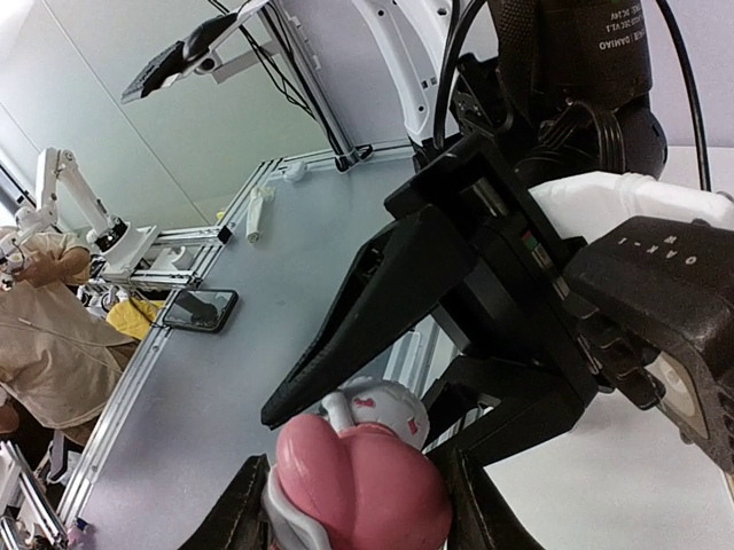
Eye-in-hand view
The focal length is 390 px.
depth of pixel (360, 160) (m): 0.734
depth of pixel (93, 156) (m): 1.648
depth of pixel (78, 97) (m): 1.334
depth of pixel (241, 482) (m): 0.078
